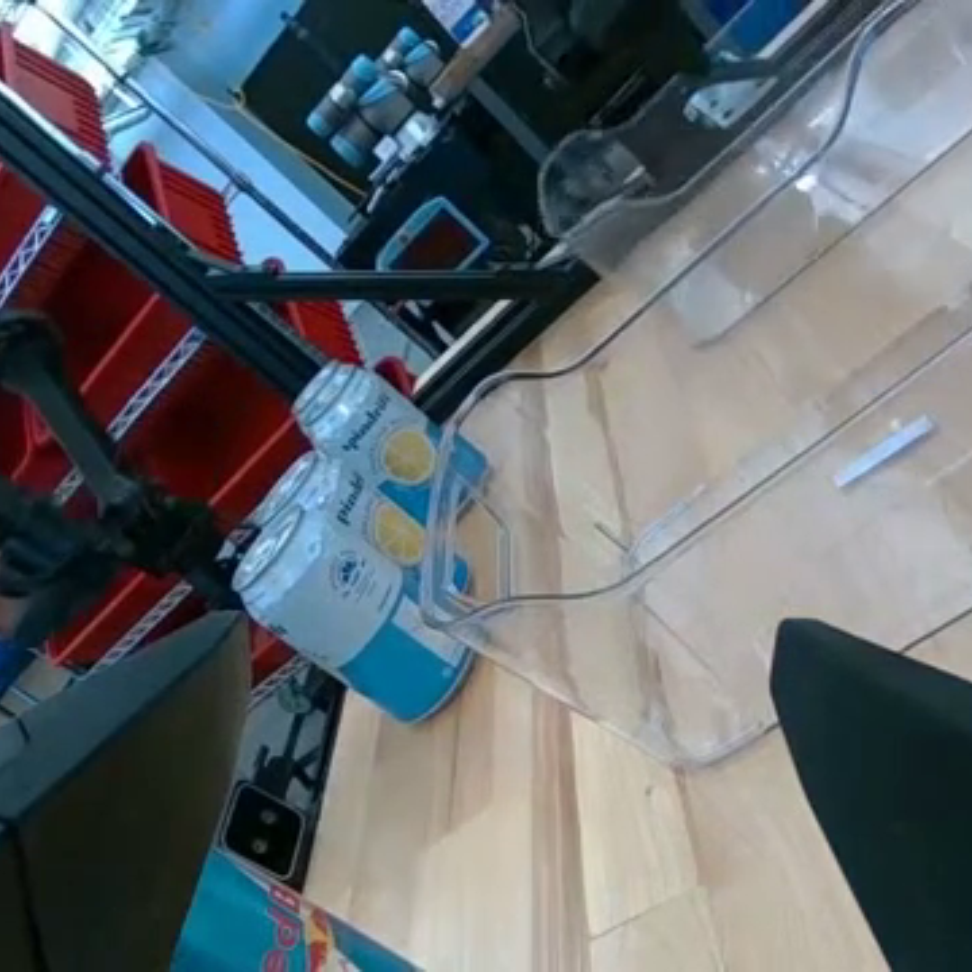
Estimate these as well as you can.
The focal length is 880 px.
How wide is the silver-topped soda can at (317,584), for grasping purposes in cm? 6.2
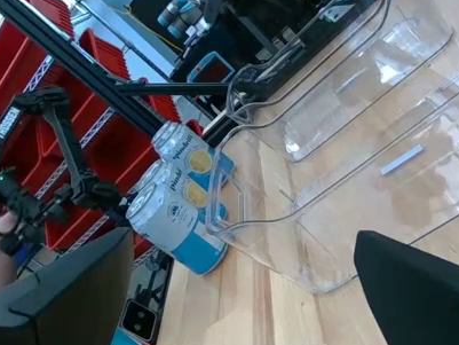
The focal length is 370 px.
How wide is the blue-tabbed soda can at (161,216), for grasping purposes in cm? 6.2
